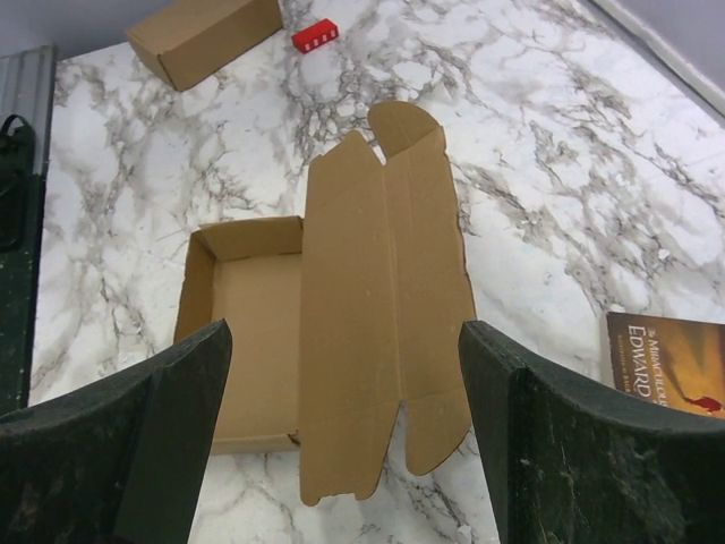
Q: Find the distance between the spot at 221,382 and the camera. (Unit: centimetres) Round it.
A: 14 centimetres
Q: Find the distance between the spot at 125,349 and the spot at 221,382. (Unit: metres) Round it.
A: 0.31 metres
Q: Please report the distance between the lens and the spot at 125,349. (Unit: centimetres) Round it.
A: 39 centimetres
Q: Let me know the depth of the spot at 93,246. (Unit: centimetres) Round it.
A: 46 centimetres
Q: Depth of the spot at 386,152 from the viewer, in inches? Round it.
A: 13 inches
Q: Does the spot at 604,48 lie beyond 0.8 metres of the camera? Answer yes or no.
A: no
